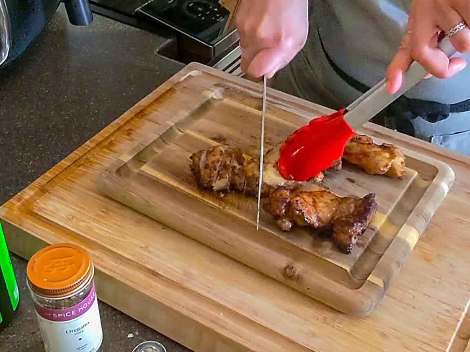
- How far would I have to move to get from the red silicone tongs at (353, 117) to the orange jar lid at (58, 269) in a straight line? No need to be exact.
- about 0.28 m
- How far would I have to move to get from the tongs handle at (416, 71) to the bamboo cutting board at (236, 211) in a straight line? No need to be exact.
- about 0.19 m
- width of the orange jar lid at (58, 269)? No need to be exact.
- about 0.04 m
